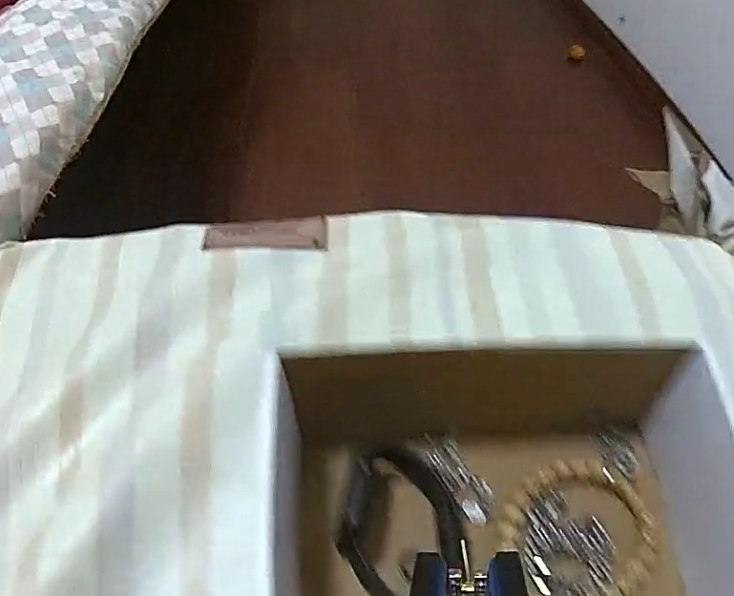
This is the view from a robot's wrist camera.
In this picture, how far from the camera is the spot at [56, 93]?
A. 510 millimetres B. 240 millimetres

A.

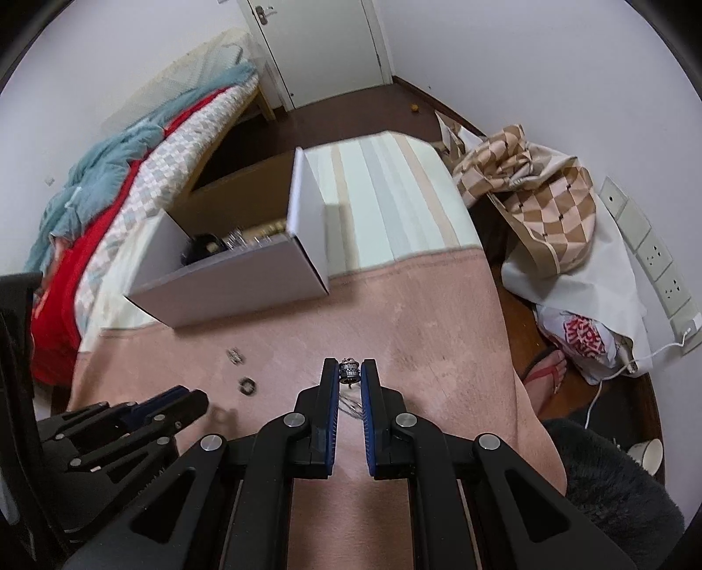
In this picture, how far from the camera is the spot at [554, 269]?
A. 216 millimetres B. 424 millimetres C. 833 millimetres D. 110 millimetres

B.

